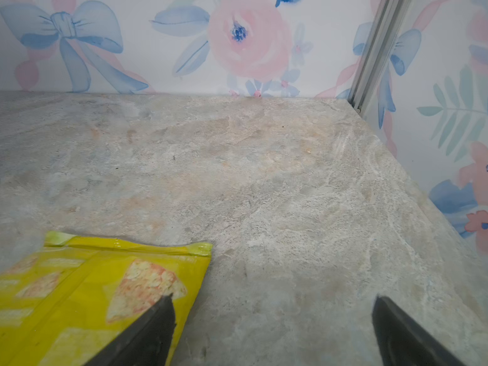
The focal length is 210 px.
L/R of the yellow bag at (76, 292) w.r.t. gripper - left
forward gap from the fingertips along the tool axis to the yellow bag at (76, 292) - 25 millimetres
